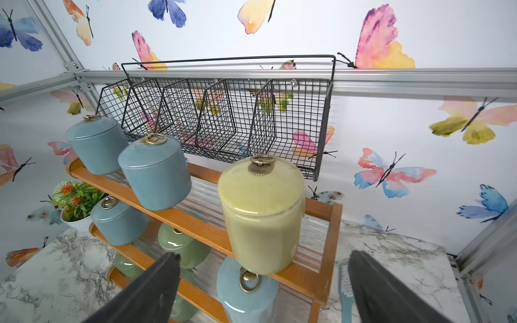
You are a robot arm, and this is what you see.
If the camera fired its flash, would the dusty blue tea canister at (121, 222) catch less of that light than the pale yellow-green canister at (261, 186)? Answer in JSON.
=> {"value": "yes"}
From the camera's view, which side of the dusty blue tea canister at (121, 222), left or right, is nearer to the gripper? Answer in JSON.
=> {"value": "right"}
Suppose the green canister at (176, 242) stays put and the pale yellow-green canister at (261, 186) gets nudged toward it. Seen from the camera, does the pale yellow-green canister at (261, 186) slide right or left? Answer in JSON.
=> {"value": "left"}
Coming at the dusty blue tea canister at (121, 222) from the side opposite the gripper: is that from the right or left in the image? Answer in JSON.
=> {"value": "left"}
If the true camera distance of the dusty blue tea canister at (121, 222) were mistakenly recorded as the distance of the pale yellow-green canister at (261, 186), would the recorded value for the pale yellow-green canister at (261, 186) be too low or too high? Answer in JSON.
=> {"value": "too high"}
Looking from the camera, where would a wedge on the green canister at (176, 242) stop it from drifting sideways into the pale yellow-green canister at (261, 186), left or right? Answer in JSON.
=> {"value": "right"}
